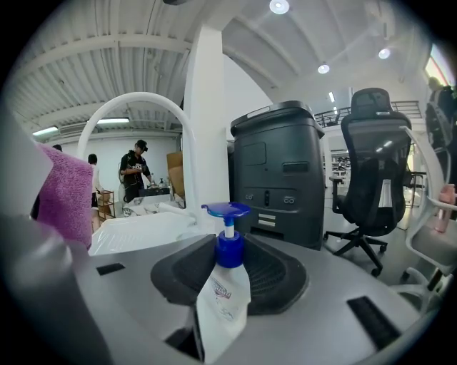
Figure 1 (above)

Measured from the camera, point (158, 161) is 316.3 centimetres away.
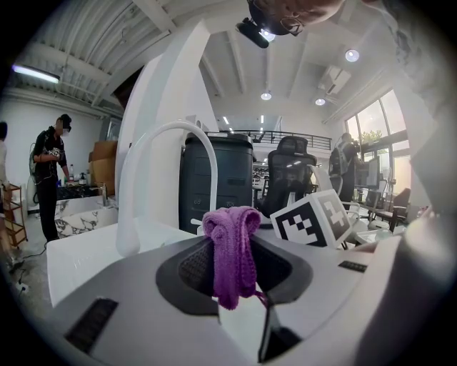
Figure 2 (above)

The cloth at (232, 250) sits 8.2 centimetres from the camera.
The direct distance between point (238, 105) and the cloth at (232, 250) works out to 689.0 centimetres.
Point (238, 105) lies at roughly 535.7 centimetres from the camera.
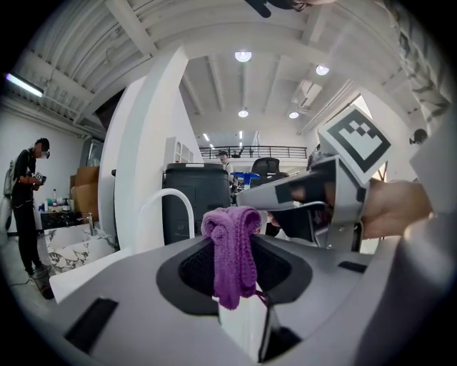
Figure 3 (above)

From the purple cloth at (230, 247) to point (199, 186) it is 75.3 centimetres.
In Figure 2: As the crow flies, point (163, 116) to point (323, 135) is 735.5 centimetres.
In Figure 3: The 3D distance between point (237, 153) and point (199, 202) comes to 601.7 centimetres.
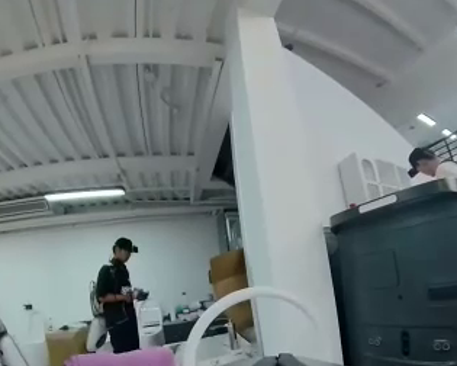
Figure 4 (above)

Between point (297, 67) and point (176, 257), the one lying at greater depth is point (176, 257).
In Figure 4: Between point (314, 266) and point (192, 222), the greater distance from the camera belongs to point (192, 222).
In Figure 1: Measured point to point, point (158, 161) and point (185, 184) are 327.0 centimetres apart.
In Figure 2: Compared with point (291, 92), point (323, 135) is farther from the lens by 70.5 centimetres.
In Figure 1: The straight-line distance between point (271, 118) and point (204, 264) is 63.4 centimetres.
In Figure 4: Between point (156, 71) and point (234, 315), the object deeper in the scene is point (156, 71).
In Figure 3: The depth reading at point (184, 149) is 234.4 centimetres.
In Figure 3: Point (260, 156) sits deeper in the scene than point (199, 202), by 540.4 centimetres.
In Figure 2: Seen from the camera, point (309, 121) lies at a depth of 468.6 centimetres.
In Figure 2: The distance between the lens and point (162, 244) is 32.7 centimetres.
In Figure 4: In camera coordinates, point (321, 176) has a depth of 199.8 centimetres.
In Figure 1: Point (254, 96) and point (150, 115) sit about 289.9 centimetres from each other.
